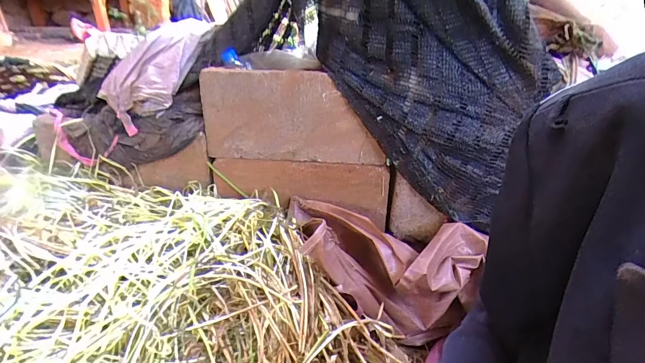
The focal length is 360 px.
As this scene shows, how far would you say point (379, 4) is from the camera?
2.185 ft

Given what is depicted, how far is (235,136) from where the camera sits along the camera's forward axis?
77.3 centimetres

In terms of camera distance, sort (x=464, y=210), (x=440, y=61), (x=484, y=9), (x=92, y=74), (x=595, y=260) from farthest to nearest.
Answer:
(x=92, y=74) > (x=464, y=210) > (x=440, y=61) > (x=484, y=9) > (x=595, y=260)

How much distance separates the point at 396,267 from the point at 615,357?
50.3 centimetres

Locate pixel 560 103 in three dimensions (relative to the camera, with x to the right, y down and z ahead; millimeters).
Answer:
(162, -53, 245)

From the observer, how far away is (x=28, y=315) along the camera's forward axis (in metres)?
0.508

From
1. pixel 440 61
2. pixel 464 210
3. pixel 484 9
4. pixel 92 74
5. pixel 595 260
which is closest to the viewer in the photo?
pixel 595 260

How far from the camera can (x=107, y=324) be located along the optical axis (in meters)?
0.511

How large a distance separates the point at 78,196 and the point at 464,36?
2.645 feet

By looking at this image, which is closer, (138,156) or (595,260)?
(595,260)

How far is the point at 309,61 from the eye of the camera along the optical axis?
73.5 centimetres

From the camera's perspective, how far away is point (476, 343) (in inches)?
15.31

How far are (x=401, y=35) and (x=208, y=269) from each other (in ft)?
1.739

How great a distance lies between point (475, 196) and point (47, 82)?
1603 millimetres

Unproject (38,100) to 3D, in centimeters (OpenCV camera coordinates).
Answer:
(-76.4, -21.8, 97.6)

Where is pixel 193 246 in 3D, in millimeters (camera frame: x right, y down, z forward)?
(-222, 112, 623)

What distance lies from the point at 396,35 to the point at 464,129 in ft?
0.712

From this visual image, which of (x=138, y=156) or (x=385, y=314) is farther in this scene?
(x=138, y=156)

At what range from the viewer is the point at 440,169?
0.720 m

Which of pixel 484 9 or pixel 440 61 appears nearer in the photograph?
pixel 484 9

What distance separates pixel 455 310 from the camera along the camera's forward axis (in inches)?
29.87

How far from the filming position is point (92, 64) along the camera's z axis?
0.795 metres

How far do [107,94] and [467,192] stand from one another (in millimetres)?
755
